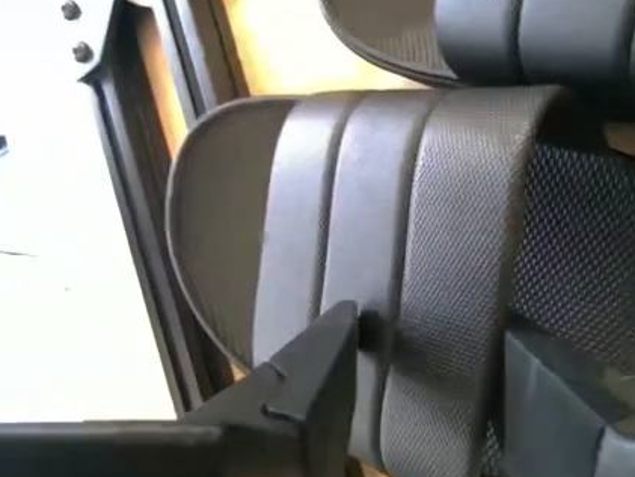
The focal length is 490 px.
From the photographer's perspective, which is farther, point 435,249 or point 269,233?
point 269,233

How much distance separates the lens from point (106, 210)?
25.5 centimetres

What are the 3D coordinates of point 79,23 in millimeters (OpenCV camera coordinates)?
(-106, -97, 234)

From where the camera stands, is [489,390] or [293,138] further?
[293,138]

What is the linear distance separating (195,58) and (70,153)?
10.9 cm

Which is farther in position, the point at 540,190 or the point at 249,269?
the point at 249,269

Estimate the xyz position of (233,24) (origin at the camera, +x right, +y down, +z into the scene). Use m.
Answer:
(-0.034, -0.088, 0.208)

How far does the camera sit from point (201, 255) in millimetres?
184

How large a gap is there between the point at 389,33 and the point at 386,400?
10.4 centimetres

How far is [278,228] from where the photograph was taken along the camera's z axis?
122 mm

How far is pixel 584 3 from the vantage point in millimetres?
85

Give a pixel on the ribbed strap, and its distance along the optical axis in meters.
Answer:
(379, 192), 0.100 meters

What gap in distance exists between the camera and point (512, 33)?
9.8 cm

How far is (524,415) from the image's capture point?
77 mm

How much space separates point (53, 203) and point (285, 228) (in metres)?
0.215

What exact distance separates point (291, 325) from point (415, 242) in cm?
4.2

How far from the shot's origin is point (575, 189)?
0.118 meters

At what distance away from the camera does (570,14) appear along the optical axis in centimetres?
8.7
